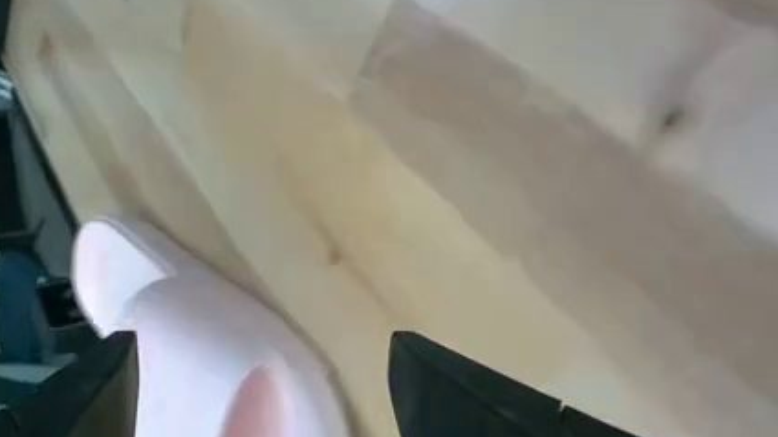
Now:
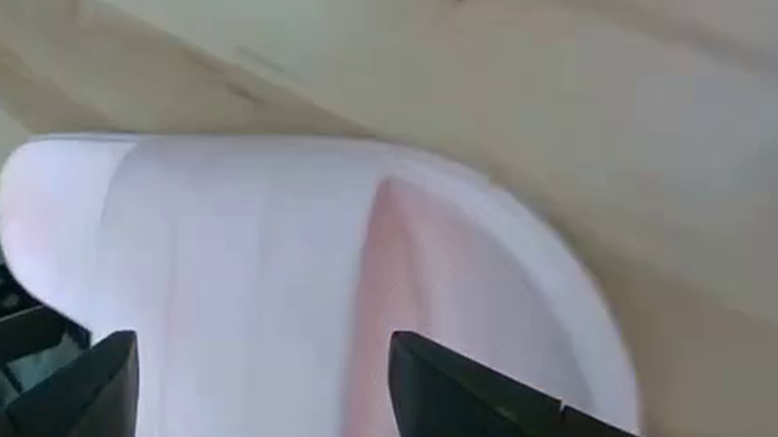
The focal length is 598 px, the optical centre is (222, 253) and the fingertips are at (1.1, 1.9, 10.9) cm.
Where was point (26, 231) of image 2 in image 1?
[88, 281]
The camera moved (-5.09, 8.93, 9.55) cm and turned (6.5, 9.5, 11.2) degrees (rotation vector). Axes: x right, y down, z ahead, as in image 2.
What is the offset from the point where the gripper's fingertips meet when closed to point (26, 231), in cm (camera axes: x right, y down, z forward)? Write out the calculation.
Match in image 1: (88, 281)
Lens distortion: small
With the camera's turn undone = (88, 281) rotated by (-6.5, -9.5, -11.2) degrees = (-8, 390)
Shift in y = 390 − 231 = 159 px
Pixels from centre = 390 − 253 = 137 px
Depth = (focal length × move down − pixels from centre × move ahead) / shift = (598 × 8.93 − 137 × 9.55) / 159 = (5340.14 − 1308.35) / 159 = 4031.79 / 159 = 25.4 cm
Right of the camera = (x − centre x) × depth / focal length = (26 − 222) × 25.4 / 598 = -8.3 cm
Down from the camera = (y − centre y) × depth / focal length = (231 − 253) × 25.4 / 598 = -0.9 cm
Offset = (right, down, depth) − fingertips = (-8.3, -0.9, 25.4) − (1.1, 1.9, 10.9) = (-9.4, -2.8, 14.5) cm
If I closed now, would that point be between the fingertips? no
